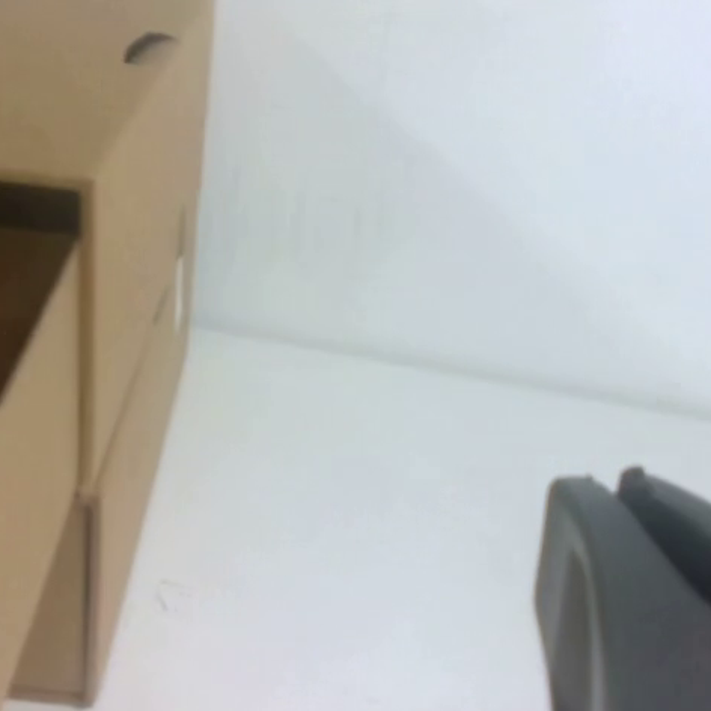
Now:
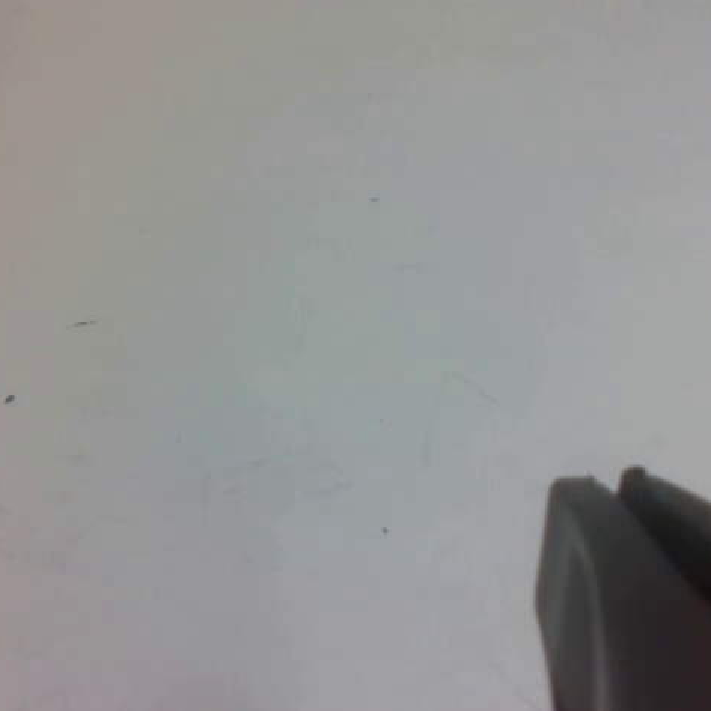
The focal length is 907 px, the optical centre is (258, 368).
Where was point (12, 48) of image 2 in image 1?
[255, 435]
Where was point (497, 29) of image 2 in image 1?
hidden
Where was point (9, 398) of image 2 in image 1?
out of view
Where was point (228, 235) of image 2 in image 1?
out of view
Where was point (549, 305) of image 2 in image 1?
out of view
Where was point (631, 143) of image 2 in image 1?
out of view
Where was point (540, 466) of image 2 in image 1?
out of view
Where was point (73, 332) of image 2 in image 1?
out of view
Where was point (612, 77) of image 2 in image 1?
out of view
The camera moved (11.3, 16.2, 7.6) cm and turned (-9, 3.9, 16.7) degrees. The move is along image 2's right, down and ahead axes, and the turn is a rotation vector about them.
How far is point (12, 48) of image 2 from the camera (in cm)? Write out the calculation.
Same point in image 1: (255, 435)
Lens distortion: small
With the camera's turn undone = (255, 435) rotated by (9, -3.9, -16.7) degrees = (193, 301)
Parallax in y = 301 − 48 = 253 px
Pixels from centre = 301 − 368 = -67 px
Depth = (focal length × move down − pixels from centre × move ahead) / parallax = (907 × 16.2 − (-67) × 7.6) / 253 = (14693.4 − (-509.2)) / 253 = 15202.6 / 253 = 60.1 cm
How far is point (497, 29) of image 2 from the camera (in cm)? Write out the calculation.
Same point in image 1: hidden, so can't triangulate
Depth by eye ≈ 54.5 cm
